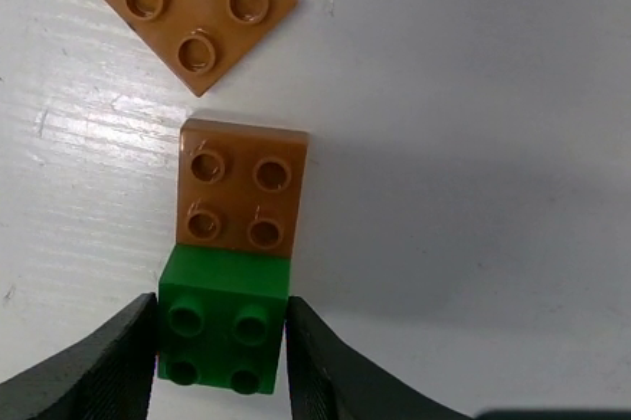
Would reaching the orange brick at x=241, y=171 require the gripper fingertips to move farther than 0.8 in in a straight line? Return a boolean.
True
From the orange brick at x=241, y=171 to the green brick at x=222, y=297: what is the 3D move in camera-relative left/right, up/down and forward/back? [inches]
0.2 left, then 1.2 down, then 0.2 back
